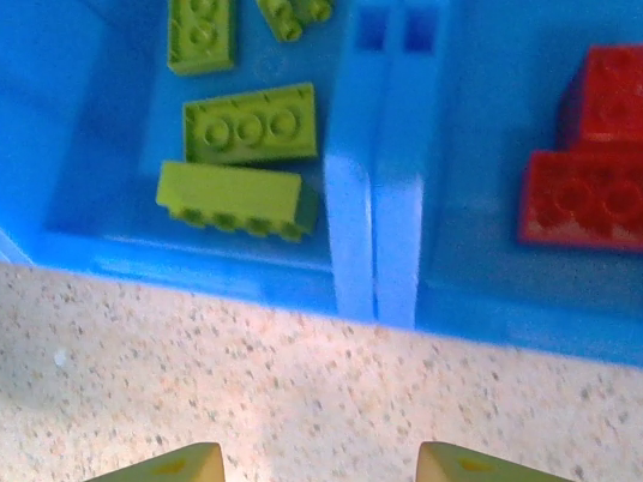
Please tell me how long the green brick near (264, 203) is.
Approx. 6.8 cm.

